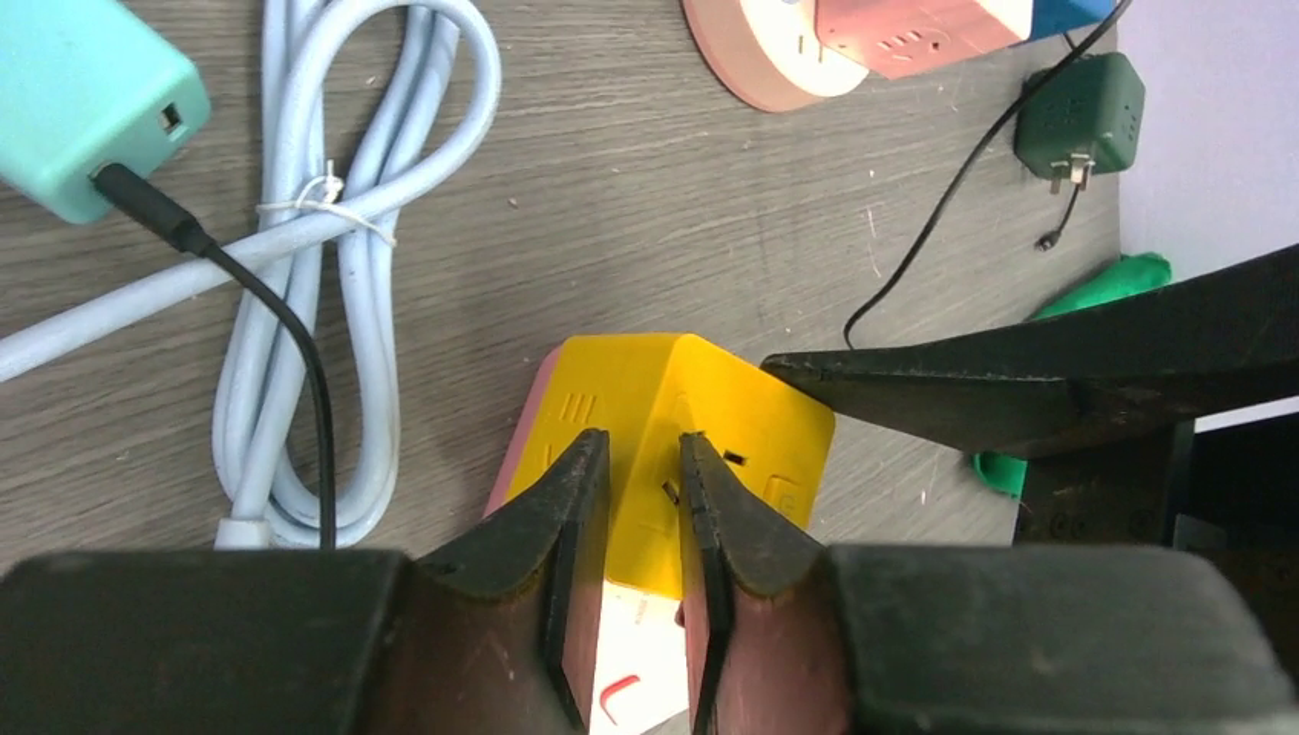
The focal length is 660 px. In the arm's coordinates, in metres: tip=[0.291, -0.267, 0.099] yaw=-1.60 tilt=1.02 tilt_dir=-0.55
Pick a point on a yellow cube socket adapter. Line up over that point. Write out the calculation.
Yellow cube socket adapter: at (647, 386)
Where the gripper would land: (638, 450)
Offset right in the picture: about 0.003 m
Offset up in the picture: about 0.014 m
Picture right, in the arm's axes = (cos(yaw), sin(yaw)) = (cos(-1.60), sin(-1.60)) = (-0.029, -1.000)
Picture up, in the arm's axes = (-sin(yaw), cos(yaw)) = (1.000, -0.029)
Move = offset right * picture right + offset up * picture up = 0.003 * (-0.029, -1.000) + 0.014 * (1.000, -0.029) = (0.014, -0.003) m
Goal = tip + move = (0.291, -0.267) + (0.014, -0.003) = (0.305, -0.270) m
Distance to move = sqrt(0.014^2 + (-0.003)^2) = 0.014 m
Lined up to begin with (within 0.02 m)? 0.014 < 0.02, so yes
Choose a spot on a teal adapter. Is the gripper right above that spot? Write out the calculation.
Teal adapter: at (106, 103)
Where the gripper would land: (638, 450)
Offset right in the picture: about -0.092 m
Offset up in the picture: about 0.070 m
Picture right, in the arm's axes = (cos(yaw), sin(yaw)) = (cos(-1.60), sin(-1.60)) = (-0.029, -1.000)
Picture up, in the arm's axes = (-sin(yaw), cos(yaw)) = (1.000, -0.029)
Move = offset right * picture right + offset up * picture up = -0.092 * (-0.029, -1.000) + 0.070 * (1.000, -0.029) = (0.073, 0.090) m
Goal = tip + move = (0.291, -0.267) + (0.073, 0.090) = (0.364, -0.177) m
Distance to move = sqrt(0.073^2 + 0.090^2) = 0.116 m
Lined up (within 0.02 m)? 0.116 >= 0.02, so no
